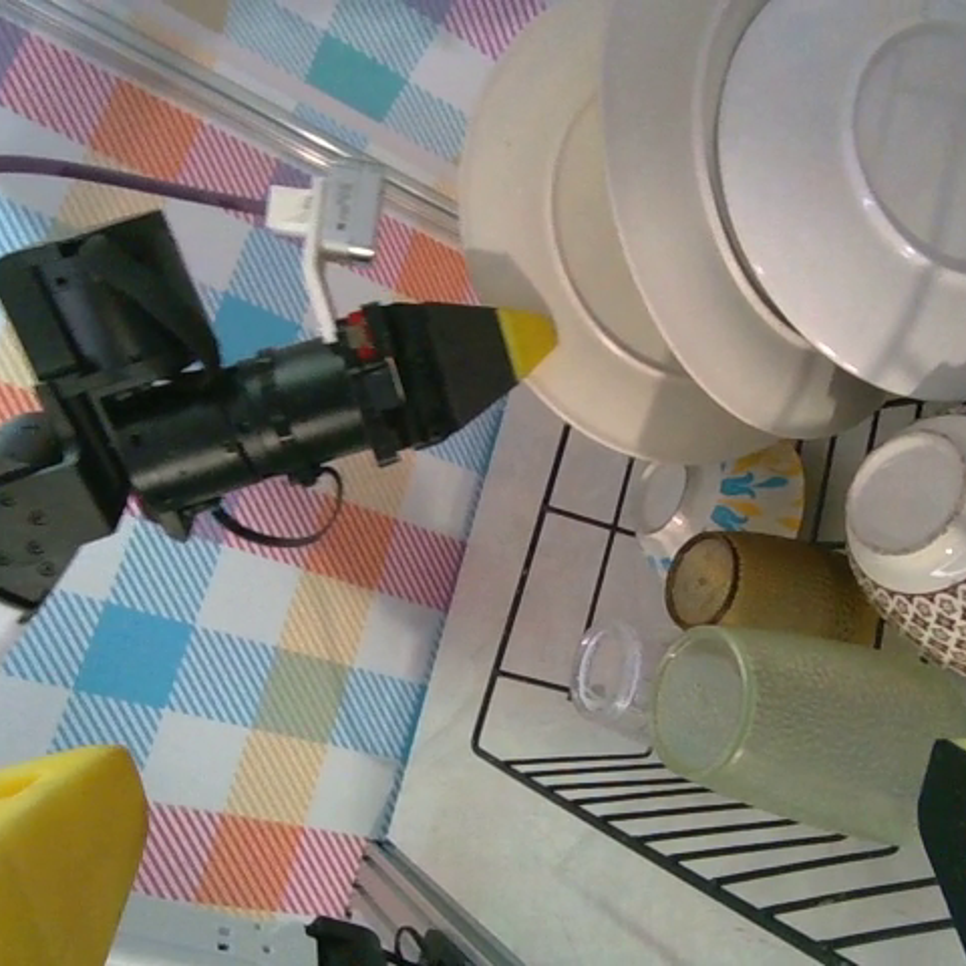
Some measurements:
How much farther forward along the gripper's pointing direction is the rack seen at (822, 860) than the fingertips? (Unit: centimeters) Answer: 18.5 centimeters or so.
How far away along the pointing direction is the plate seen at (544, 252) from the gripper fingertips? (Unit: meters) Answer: 0.306 meters along the approach axis.
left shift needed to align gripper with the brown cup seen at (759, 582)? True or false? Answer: false
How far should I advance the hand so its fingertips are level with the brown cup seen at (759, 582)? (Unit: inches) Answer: Approximately 9.1 inches.
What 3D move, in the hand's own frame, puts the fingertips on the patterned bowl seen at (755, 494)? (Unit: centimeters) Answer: The gripper should go 12.6 centimeters to the right, 12.2 centimeters down and 31.9 centimeters forward.
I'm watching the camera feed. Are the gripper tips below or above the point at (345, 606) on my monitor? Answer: In the image, the gripper tips are below the point at (345, 606).
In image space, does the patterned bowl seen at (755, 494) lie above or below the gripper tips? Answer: In the picture, the patterned bowl seen at (755, 494) is above the gripper tips.
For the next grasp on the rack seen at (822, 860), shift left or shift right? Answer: Confirmed: right.
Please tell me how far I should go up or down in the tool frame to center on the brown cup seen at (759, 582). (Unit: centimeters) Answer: The gripper's vertical error to the brown cup seen at (759, 582), expressed in its own frame, is 12.2 centimeters down.
